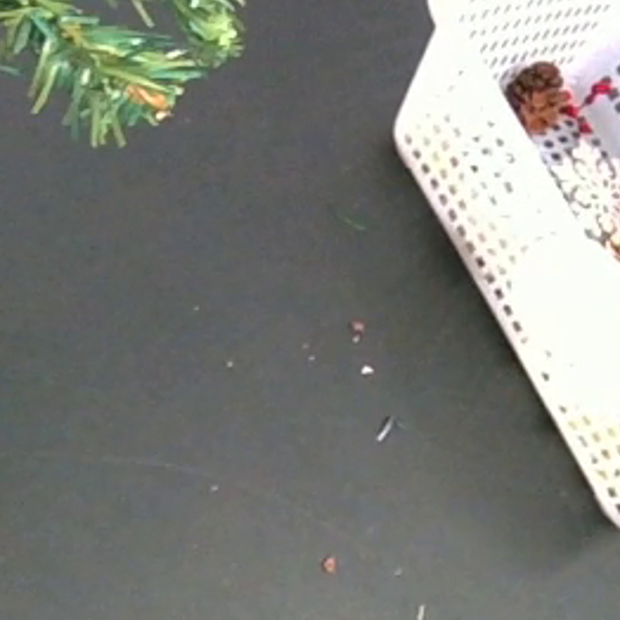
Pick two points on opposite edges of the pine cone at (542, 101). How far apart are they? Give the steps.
True size: about 3.9 cm
Edges: (526, 69), (553, 124)
Size in pixels = sqrt((553 - 526)^2 + (124 - 69)^2) = 61 px
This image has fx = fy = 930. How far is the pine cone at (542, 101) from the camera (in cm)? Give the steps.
Depth = focal length * true size / size in pixels = 930 * 3.9 / 61 = 59.5 cm
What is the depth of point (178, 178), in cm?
48.2
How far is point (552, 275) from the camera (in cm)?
47.1
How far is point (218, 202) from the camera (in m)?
0.489
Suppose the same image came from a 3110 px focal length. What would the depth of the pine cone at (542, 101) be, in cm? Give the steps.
Depth = focal length * true size / size in pixels = 3110 * 3.9 / 61 = 198.8 cm
